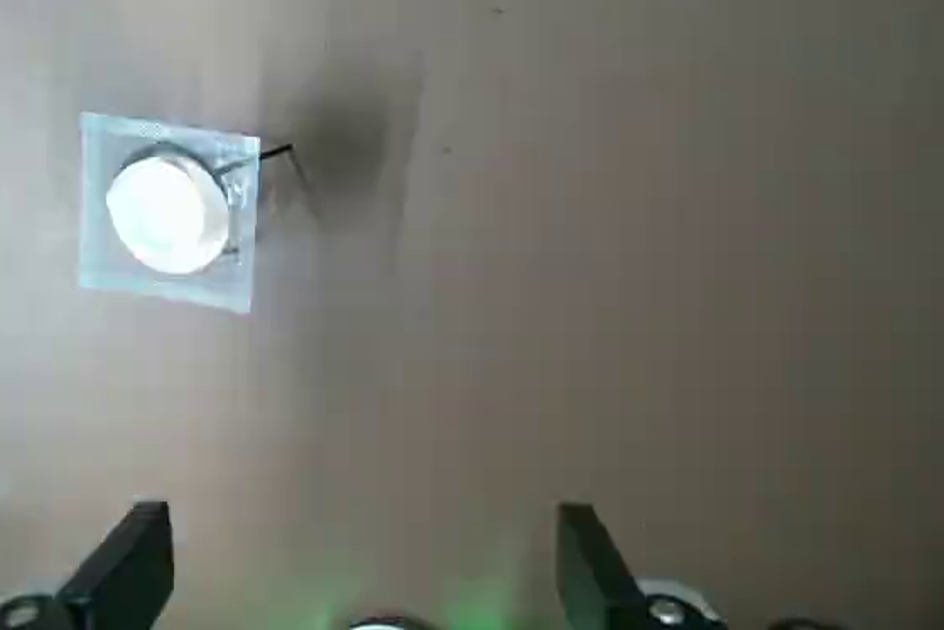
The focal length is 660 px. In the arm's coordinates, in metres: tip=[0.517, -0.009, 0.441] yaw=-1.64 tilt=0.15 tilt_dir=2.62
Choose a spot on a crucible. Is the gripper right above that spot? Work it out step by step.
Crucible: at (169, 211)
Where the gripper would land: (430, 218)
Offset right in the picture ≈ -0.174 m
Offset up in the picture ≈ 0.027 m
Picture right, in the arm's axes = (cos(yaw), sin(yaw)) = (cos(-1.64), sin(-1.64)) = (-0.069, -0.998)
Picture up, in the arm's axes = (-sin(yaw), cos(yaw)) = (0.998, -0.069)
Move = offset right · picture right + offset up · picture up = -0.174 · (-0.069, -0.998) + 0.027 · (0.998, -0.069) = (0.039, 0.172) m
Goal = tip + move = (0.517, -0.009) + (0.039, 0.172) = (0.556, 0.163) m
Length of the move = √(0.039² + 0.172²) = 0.176 m
Lined up (within 0.02 m)? 0.176 ≥ 0.02, so no
